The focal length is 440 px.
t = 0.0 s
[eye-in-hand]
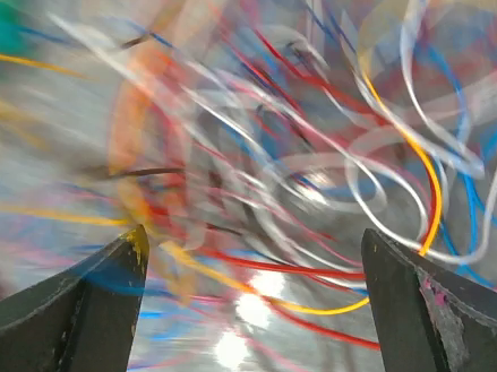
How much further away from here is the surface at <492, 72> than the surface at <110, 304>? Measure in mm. 98 millimetres
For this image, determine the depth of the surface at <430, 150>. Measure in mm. 218 millimetres
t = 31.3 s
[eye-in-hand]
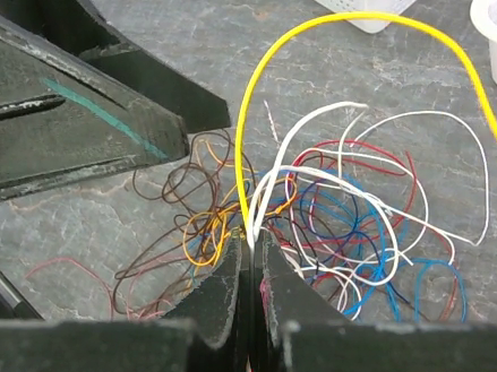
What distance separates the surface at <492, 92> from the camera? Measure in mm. 452 millimetres
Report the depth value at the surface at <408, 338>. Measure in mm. 33 millimetres
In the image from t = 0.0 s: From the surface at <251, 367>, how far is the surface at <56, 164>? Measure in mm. 194 millimetres
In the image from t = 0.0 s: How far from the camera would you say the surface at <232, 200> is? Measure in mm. 257 millimetres
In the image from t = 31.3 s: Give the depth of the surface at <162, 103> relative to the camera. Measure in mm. 212 millimetres
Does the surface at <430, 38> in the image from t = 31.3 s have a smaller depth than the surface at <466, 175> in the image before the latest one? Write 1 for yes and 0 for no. 0
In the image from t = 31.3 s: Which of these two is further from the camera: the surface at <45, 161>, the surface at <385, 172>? the surface at <385, 172>
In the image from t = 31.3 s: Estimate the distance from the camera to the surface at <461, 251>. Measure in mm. 394 millimetres
